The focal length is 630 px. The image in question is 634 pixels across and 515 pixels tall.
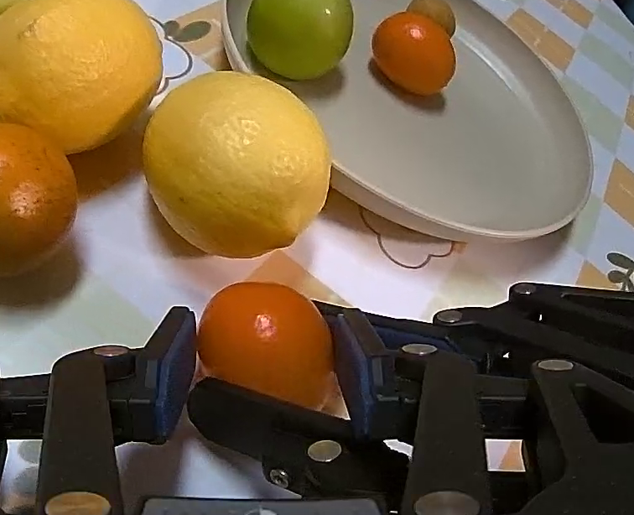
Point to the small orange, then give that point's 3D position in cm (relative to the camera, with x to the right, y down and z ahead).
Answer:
(265, 343), at (-1.2, 2.1, 14.9)

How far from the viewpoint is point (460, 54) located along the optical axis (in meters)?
0.34

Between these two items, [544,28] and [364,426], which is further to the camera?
[544,28]

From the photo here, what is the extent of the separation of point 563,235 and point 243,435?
0.689 feet

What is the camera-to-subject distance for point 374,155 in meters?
0.26

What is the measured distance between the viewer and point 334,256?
0.749 feet

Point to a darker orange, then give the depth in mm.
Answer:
[1,198], 145 mm

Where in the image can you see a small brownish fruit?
(433, 13)

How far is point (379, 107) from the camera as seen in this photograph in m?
0.28

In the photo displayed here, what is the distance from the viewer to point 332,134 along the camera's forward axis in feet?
0.84

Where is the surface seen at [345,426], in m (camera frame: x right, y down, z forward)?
(0.006, 0.035, 0.126)

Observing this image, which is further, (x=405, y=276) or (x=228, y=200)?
(x=405, y=276)

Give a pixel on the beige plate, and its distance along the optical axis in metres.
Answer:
[512,146], 0.305 metres

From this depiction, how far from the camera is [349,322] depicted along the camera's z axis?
0.473ft

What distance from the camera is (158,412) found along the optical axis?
0.343 feet

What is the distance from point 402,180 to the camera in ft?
0.85

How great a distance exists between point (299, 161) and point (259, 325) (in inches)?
2.12

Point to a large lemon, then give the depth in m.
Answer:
(70, 66), 0.164 m

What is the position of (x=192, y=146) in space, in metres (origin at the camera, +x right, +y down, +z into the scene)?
(-0.034, -0.031, 0.170)

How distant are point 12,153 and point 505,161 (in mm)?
226

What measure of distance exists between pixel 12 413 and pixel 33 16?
12.2cm
